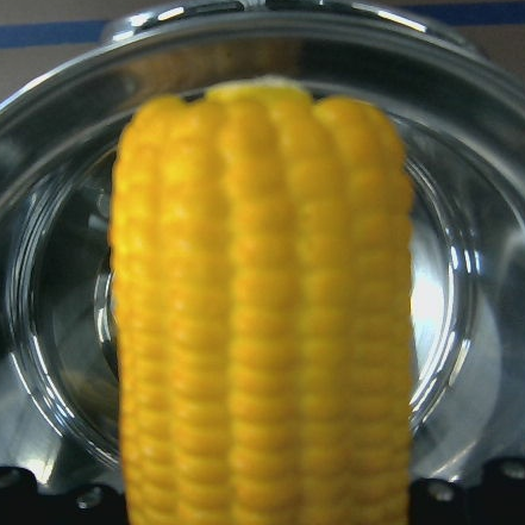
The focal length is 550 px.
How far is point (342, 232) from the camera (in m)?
0.09
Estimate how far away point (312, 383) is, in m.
0.09
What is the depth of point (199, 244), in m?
0.09
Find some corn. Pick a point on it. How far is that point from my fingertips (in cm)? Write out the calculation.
Where the fingertips would meet: at (244, 438), depth ≈ 16.0 cm
Corn: at (261, 230), depth ≈ 8.4 cm
Ahead = object depth - fingertip depth = 8.4 - 16.0 = -7.6 cm
Right of the fingertips ≈ -0.3 cm
Down from the fingertips ≈ -6.0 cm
Distance = √(ahead² + right² + down²) = √((-7.6)² + (-0.3)² + (-6.0)²) = 9.7 cm
